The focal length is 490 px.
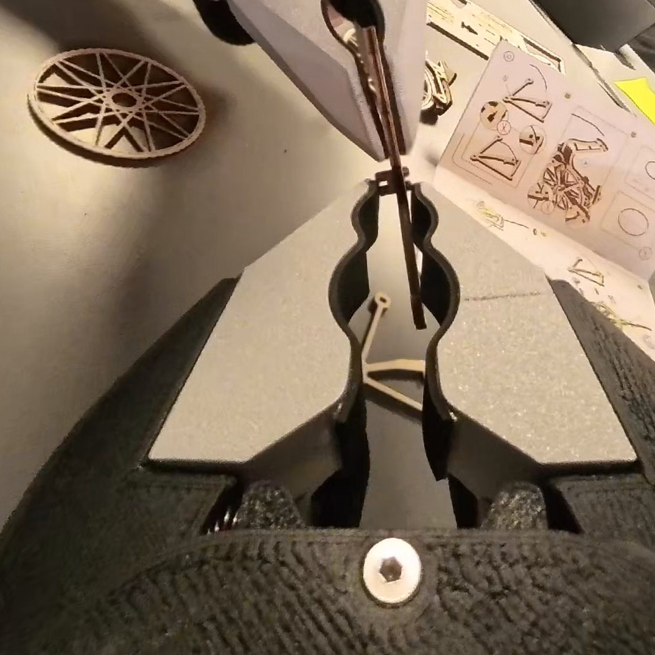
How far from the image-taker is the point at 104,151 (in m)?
0.20

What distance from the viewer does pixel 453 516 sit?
0.612ft

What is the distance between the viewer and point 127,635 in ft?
0.18

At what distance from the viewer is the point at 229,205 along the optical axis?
21.0 centimetres

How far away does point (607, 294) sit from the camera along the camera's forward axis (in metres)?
0.28

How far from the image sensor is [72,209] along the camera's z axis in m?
0.19

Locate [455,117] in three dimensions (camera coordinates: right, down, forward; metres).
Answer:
(0.088, -0.145, 0.308)

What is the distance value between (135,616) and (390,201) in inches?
8.54

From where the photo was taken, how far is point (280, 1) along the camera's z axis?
0.12 meters

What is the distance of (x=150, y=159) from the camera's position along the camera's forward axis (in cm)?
20.6

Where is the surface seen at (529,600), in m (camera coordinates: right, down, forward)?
(0.020, 0.026, 0.052)

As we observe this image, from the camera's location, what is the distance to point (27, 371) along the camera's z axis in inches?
6.33

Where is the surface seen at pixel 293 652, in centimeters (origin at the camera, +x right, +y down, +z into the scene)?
(-0.2, 2.8, 5.2)
